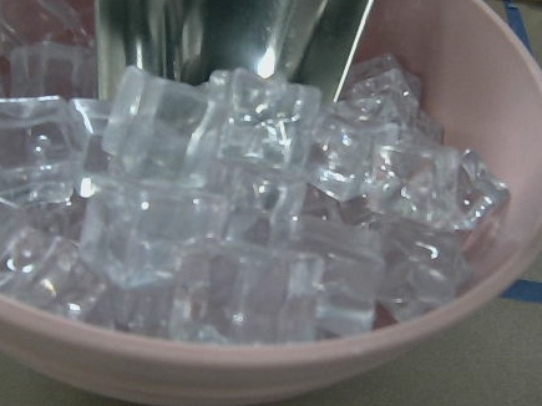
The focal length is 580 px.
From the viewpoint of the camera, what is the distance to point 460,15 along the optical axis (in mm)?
204

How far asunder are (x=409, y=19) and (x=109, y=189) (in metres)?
0.137

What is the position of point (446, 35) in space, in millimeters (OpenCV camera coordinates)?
(64, -61, 210)

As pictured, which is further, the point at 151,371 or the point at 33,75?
the point at 33,75

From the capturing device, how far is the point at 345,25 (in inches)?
7.96

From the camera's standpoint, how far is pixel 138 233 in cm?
13.6

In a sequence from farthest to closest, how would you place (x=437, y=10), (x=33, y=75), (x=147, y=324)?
(x=437, y=10) > (x=33, y=75) > (x=147, y=324)

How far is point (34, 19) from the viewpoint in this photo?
197 millimetres

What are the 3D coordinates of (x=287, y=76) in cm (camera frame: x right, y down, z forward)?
(0.6, -4.4, 20.0)

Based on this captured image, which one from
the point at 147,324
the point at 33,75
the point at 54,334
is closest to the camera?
the point at 54,334

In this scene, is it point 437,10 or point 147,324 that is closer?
point 147,324

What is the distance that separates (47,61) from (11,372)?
10.6 centimetres

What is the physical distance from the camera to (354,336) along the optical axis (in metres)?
0.116

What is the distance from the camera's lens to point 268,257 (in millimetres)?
136

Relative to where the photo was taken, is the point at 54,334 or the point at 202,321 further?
the point at 202,321

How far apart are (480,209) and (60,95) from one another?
138 millimetres

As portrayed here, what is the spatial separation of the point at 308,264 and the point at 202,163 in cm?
3.8

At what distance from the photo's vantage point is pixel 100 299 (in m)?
0.133

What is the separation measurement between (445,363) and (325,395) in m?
0.051

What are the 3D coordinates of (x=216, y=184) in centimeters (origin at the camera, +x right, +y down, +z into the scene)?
(-1.4, -0.5, 15.0)

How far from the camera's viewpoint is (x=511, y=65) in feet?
0.617

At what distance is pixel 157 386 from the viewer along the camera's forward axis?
123mm

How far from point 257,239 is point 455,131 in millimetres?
99
